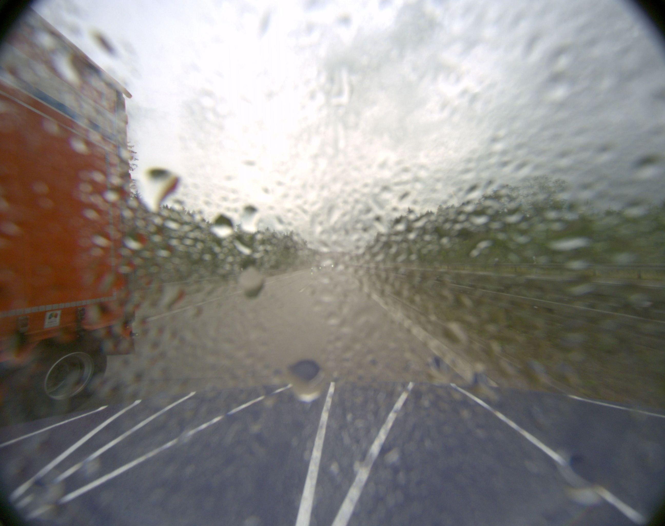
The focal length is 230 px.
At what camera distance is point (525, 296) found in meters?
4.35

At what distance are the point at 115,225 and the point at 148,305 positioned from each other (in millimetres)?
1140

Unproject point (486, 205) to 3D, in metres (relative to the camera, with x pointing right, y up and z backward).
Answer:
(50.19, 19.57, -76.68)

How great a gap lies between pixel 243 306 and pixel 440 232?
236 ft

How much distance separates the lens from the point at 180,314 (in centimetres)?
828

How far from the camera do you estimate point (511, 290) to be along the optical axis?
4680mm

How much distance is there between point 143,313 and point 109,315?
33cm

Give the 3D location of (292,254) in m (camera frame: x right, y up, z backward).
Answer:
(-11.57, 3.01, -64.99)

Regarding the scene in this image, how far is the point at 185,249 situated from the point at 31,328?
19.9 meters

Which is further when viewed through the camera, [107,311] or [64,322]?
[107,311]

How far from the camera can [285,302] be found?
32.8 feet

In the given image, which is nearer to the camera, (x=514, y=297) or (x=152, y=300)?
(x=152, y=300)

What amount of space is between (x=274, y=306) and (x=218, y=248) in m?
17.6

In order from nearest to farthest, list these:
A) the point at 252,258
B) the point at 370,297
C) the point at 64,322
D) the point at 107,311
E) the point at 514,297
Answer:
1. the point at 64,322
2. the point at 107,311
3. the point at 514,297
4. the point at 370,297
5. the point at 252,258

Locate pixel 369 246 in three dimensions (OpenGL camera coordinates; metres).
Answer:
(0.53, 0.29, -3.52)

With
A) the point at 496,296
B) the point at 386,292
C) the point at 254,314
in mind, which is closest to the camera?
the point at 496,296

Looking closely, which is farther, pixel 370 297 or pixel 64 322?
pixel 370 297

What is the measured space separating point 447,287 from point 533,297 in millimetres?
4269

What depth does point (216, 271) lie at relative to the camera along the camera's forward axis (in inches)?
917

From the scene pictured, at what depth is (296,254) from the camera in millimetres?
77783

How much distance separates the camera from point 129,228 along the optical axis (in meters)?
3.12

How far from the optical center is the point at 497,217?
79.0 m

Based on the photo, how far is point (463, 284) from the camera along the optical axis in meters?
6.53
